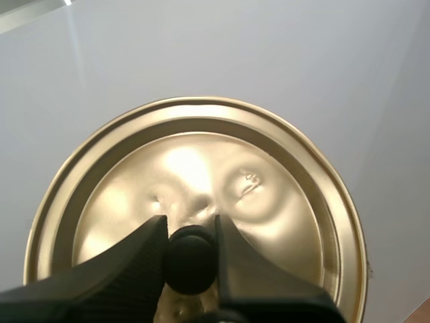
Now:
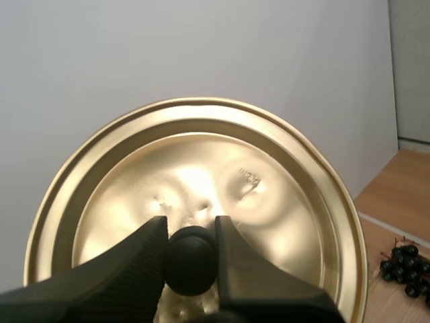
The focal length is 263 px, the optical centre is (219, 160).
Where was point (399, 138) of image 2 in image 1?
out of view
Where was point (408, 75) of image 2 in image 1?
out of view
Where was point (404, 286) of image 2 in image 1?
out of view
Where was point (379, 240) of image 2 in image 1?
out of view
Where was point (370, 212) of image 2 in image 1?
out of view
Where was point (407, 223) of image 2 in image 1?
out of view
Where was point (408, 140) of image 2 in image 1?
out of view
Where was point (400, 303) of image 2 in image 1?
out of view
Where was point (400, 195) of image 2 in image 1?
out of view
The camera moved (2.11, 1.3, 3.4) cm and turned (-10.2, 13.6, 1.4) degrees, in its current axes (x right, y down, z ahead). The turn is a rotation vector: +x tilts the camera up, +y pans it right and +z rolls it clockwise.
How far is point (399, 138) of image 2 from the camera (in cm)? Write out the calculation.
Same point in image 1: out of view, so can't triangulate
Depth ≈ 75.6 cm
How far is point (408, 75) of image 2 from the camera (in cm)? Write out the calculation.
Same point in image 1: out of view, so can't triangulate
Depth ≈ 64.1 cm
